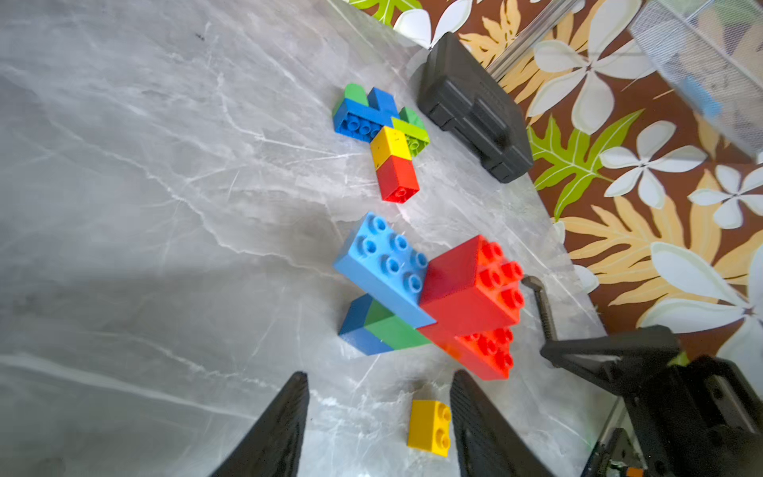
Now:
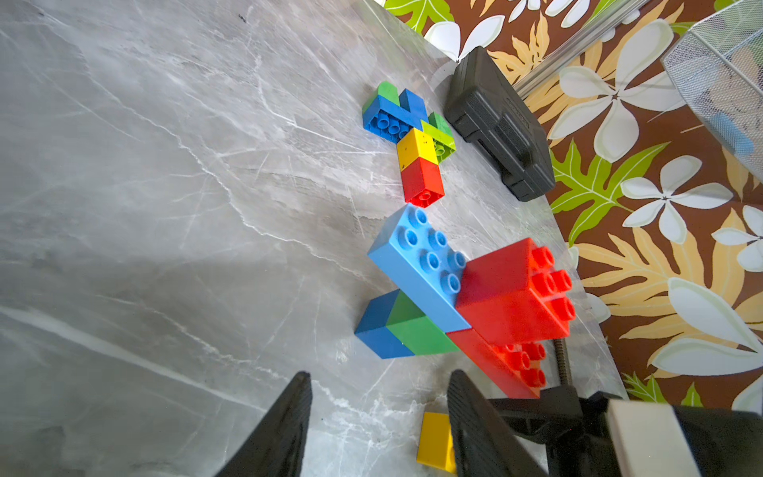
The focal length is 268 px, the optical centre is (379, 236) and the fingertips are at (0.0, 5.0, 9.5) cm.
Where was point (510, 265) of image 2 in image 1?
[463, 262]
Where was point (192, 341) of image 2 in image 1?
[178, 363]
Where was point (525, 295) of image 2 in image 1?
[474, 291]
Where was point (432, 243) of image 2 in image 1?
[394, 248]
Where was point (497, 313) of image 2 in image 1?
[455, 308]
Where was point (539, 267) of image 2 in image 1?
[488, 262]
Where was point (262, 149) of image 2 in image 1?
[232, 167]
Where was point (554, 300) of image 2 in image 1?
[502, 292]
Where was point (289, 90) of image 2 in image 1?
[255, 104]
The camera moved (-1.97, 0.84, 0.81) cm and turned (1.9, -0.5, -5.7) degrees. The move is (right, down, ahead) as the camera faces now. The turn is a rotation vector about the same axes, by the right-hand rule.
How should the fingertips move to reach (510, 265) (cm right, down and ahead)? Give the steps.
In image 1: (463, 262)
Lens distortion: small
Corrected for the turn = (463, 262) rotated by (-1.9, 0.5, 5.7) degrees = (462, 279)
Shift in x = 462 - 510 = -48 px
Pixels from centre = 462 - 379 = 83 px
Depth = (focal length × move right - pixels from centre × move ahead) / shift = (268 × (-1.97) - 83 × 0.81) / (-48) = (-527.96 - 67.23) / (-48) = -595.19 / (-48) = 12.4 cm
Right of the camera = (x - centre x) × depth / focal length = (510 - 379) × 12.4 / 268 = 6.1 cm
Down from the camera = (y - centre y) × depth / focal length = (265 - 236) × 12.4 / 268 = 1.3 cm
Offset = (right, down, depth) - fingertips = (6.1, 1.3, 12.4) - (0.0, 5.0, 9.5) = (6.1, -3.7, 2.9) cm
Would closing now pinch that exact spot? no
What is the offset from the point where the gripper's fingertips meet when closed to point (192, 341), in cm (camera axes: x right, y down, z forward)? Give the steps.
In image 1: (178, 363)
Lens distortion: small
Corrected for the turn = (178, 363) rotated by (-1.9, 0.5, 5.7) degrees = (167, 352)
Shift in x = 167 - 192 = -25 px
Pixels from centre = 167 - 379 = -212 px
Depth = (focal length × move right - pixels from centre × move ahead) / shift = (268 × (-1.97) - (-212) × 0.81) / (-25) = (-527.96 - (-171.72)) / (-25) = -356.24 / (-25) = 14.2 cm
Right of the camera ≈ -9.9 cm
Down from the camera ≈ 5.2 cm
Offset = (right, down, depth) - fingertips = (-9.9, 5.2, 14.2) - (0.0, 5.0, 9.5) = (-9.9, 0.2, 4.7) cm
Would closing now pinch that exact spot? no
